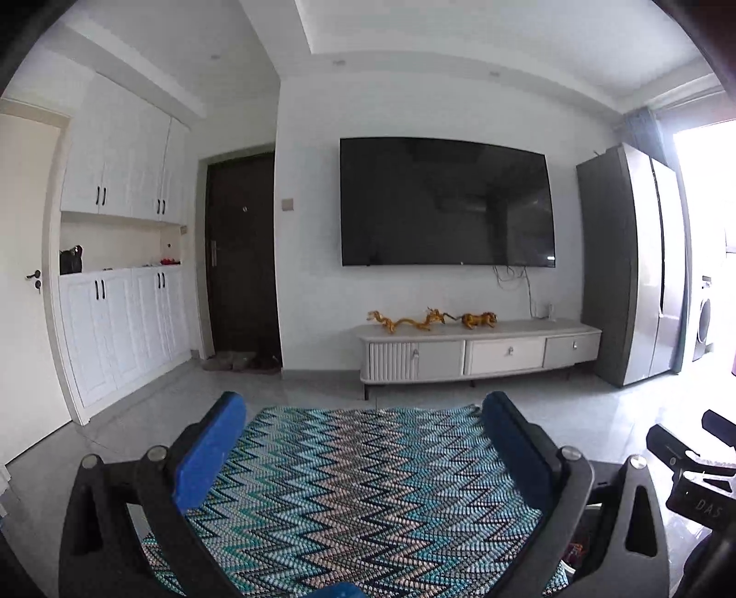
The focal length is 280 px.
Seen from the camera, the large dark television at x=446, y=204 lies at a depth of 1.71 m.
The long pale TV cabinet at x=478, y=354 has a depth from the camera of 1.63 m.
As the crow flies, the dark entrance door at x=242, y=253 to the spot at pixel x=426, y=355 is 1.93 m.
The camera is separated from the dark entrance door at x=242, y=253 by 2.49 m.
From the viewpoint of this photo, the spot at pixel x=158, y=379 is 1.85 m away.
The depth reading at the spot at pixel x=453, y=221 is 1.73 m.
